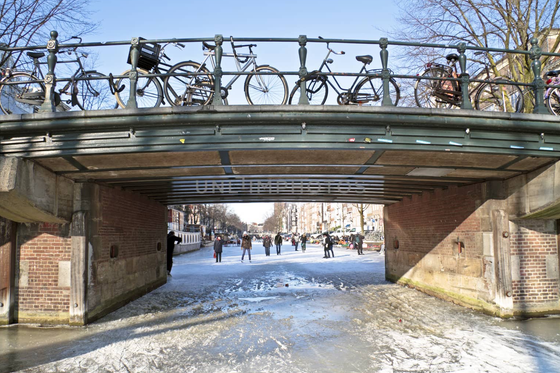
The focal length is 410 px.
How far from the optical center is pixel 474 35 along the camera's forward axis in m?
13.9

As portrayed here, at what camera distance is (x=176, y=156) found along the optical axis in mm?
7042

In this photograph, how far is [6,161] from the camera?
262 inches

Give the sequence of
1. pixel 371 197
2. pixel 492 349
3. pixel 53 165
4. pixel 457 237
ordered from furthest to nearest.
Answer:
pixel 371 197, pixel 457 237, pixel 53 165, pixel 492 349

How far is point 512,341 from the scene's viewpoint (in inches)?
259

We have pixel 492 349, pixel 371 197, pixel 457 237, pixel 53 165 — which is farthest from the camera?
pixel 371 197

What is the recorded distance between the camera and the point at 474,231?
30.6 feet

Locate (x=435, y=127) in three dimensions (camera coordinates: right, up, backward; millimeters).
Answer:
(2521, 964, -6665)

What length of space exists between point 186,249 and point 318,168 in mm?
30287

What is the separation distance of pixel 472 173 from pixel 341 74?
359 cm

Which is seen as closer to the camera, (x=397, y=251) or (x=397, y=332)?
(x=397, y=332)

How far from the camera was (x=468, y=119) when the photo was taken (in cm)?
667

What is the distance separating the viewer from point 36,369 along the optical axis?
557 cm

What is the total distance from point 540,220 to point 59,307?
33.3 ft

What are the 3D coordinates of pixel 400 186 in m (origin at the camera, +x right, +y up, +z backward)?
(3.21, 0.01, -10.90)

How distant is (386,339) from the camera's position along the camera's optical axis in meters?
6.85

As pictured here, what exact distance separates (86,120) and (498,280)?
843 cm

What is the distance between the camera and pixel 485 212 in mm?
9019

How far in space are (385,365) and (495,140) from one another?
4100mm

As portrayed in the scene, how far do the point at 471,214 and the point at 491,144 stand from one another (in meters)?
3.15

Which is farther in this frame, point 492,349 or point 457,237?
point 457,237

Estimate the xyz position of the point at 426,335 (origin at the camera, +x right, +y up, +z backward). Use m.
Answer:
(2.52, -2.57, -7.09)

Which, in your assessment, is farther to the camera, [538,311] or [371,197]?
[371,197]
